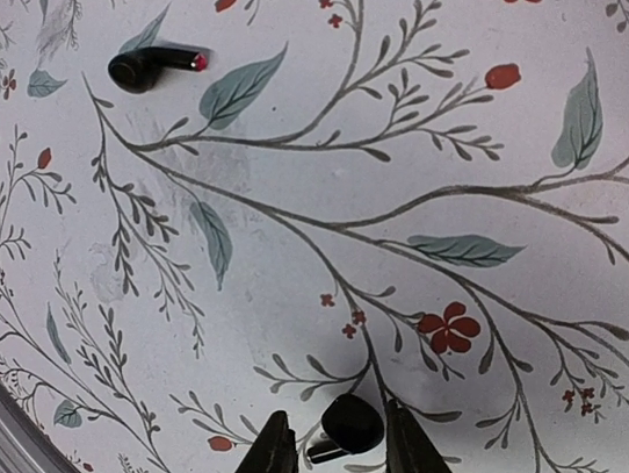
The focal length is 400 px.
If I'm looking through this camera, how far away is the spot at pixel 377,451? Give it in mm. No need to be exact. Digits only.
110
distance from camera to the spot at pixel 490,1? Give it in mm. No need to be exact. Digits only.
83
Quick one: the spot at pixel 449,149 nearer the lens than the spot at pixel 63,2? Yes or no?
Yes.
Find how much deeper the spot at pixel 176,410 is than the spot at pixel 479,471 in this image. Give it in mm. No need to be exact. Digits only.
31
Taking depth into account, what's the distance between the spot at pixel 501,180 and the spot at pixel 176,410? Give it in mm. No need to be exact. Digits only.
132
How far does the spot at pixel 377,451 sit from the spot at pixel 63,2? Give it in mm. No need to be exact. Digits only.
211
